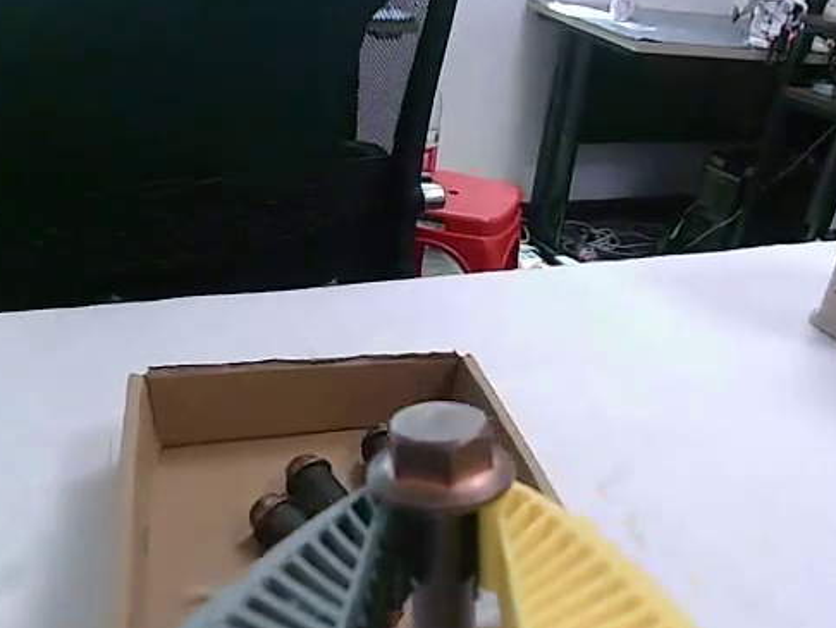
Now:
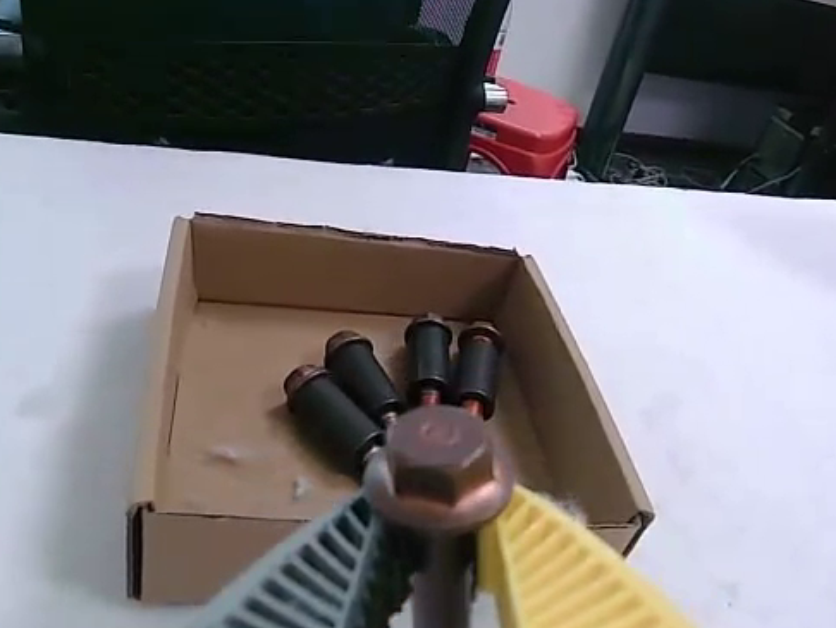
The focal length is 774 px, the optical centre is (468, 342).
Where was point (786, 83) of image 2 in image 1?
[714, 134]
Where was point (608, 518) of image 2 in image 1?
hidden
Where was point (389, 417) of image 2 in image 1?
hidden
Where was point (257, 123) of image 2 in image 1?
[208, 258]
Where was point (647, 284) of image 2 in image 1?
[590, 359]
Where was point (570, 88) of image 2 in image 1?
[511, 169]
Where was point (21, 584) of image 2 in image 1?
out of view
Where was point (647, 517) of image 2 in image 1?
hidden
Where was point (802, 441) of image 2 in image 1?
[752, 488]
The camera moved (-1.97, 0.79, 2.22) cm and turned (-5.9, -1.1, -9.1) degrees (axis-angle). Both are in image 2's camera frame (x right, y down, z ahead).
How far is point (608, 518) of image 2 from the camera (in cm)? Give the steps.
Match in image 1: hidden, so can't triangulate
Estimated depth ~ 25.7 cm
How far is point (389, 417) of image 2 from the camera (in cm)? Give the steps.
Match in image 1: hidden, so can't triangulate
Estimated depth ~ 29.2 cm
